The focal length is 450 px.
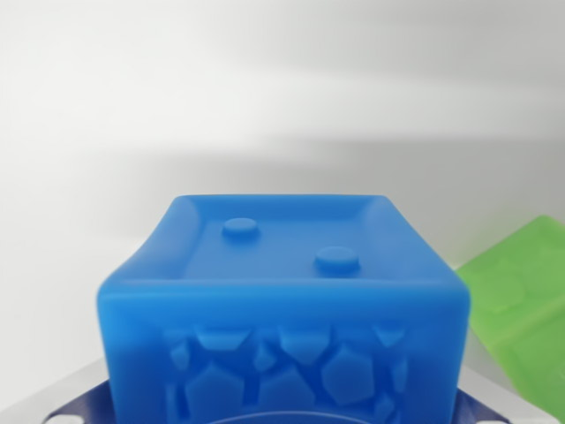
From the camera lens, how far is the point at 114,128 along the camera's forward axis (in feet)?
0.611

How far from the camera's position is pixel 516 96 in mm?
180

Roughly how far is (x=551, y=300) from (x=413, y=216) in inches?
2.41

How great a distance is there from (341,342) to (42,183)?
17.1cm

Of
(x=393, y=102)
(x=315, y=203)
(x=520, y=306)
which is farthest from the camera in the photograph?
(x=393, y=102)

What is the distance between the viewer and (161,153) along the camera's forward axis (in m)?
0.189

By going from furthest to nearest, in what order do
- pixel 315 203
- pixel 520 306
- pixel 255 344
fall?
pixel 520 306, pixel 315 203, pixel 255 344

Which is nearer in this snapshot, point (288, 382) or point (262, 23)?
point (288, 382)

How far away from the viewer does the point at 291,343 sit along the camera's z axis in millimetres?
70

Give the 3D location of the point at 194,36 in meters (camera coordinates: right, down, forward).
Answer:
(-0.037, -0.069, 0.176)

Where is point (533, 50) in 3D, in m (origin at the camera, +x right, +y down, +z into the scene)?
(0.095, -0.063, 0.175)

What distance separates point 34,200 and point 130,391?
152 millimetres

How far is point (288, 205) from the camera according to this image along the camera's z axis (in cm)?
10.1

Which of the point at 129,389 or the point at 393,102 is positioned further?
the point at 393,102

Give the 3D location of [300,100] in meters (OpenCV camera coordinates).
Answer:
(0.004, -0.046, 0.182)

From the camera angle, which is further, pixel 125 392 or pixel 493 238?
pixel 493 238

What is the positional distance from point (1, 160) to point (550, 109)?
22.8 centimetres

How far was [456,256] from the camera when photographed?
20.1 cm

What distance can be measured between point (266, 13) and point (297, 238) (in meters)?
0.118

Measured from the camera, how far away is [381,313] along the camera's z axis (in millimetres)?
69

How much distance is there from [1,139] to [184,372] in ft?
0.542

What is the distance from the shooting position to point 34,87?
18.2 centimetres

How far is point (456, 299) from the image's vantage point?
69 millimetres
